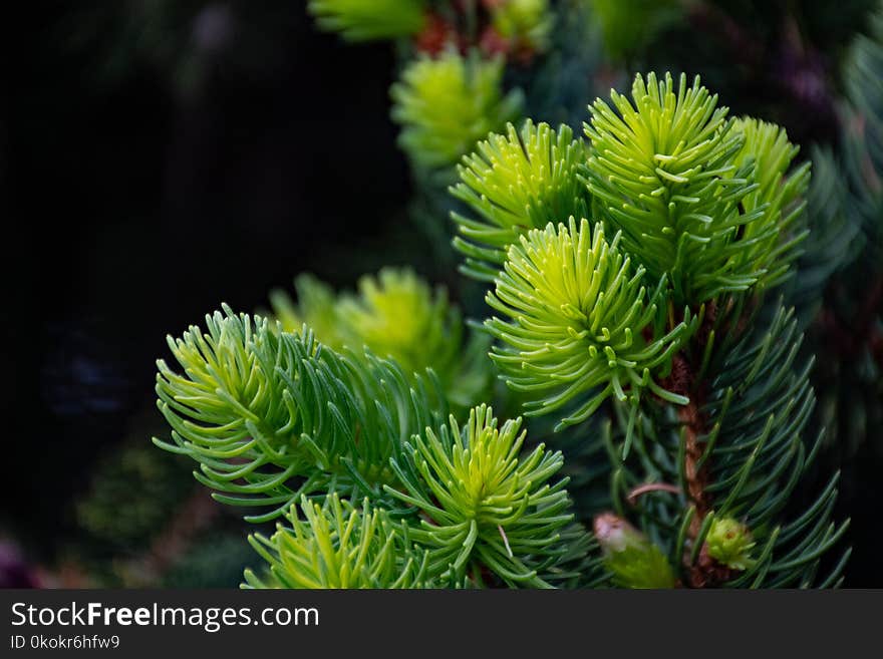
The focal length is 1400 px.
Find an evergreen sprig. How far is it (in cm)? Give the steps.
Position in the image: (286, 412)
Endpoints: (158, 394), (430, 424)
Size in pixels = √((430 − 158)² + (424 − 394)²) = 274 px
True size ≈ 5.5 cm
Depth = focal length × true size ÷ size in pixels = 1400 × 5.5 ÷ 274 = 28.1 cm
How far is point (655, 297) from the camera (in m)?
0.274
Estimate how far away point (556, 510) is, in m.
0.279
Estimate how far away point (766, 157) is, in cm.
30.1
